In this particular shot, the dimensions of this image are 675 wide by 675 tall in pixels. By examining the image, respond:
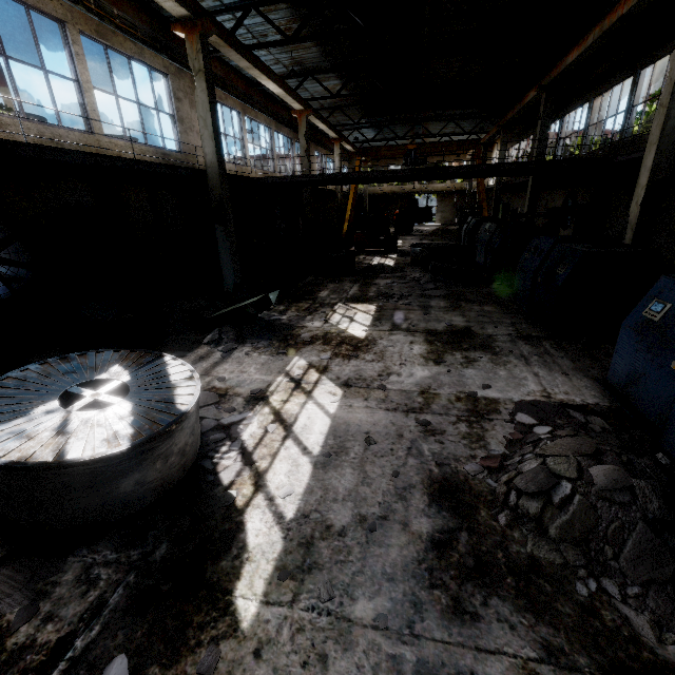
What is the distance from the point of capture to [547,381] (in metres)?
5.56

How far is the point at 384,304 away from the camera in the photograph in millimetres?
10164

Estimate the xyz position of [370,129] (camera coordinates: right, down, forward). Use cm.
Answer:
(323, -2023, 3278)

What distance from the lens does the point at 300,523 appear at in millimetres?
3227

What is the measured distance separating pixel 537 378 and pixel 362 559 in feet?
14.4

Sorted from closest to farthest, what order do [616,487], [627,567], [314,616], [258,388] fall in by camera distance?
[314,616] → [627,567] → [616,487] → [258,388]

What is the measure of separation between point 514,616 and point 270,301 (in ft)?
23.3

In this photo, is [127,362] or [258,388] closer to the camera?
[127,362]

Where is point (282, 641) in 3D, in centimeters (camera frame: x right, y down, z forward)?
(-39, 212, 235)

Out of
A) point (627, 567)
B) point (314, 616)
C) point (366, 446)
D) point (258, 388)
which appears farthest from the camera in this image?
point (258, 388)

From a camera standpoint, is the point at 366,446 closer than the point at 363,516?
No

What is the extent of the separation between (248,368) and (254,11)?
13.5m

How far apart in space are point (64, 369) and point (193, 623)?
3.08 metres

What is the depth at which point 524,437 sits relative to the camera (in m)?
4.24

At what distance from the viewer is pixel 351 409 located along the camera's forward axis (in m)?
4.99

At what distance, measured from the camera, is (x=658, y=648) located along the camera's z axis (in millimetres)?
2246

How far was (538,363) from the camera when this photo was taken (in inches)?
243

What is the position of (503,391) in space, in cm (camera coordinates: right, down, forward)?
(261, 85, 530)

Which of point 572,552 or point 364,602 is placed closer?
point 364,602

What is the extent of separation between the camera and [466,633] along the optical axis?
93.0 inches

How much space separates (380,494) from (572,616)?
5.57 feet

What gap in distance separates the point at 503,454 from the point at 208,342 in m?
6.16

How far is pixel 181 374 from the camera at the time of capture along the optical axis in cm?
413
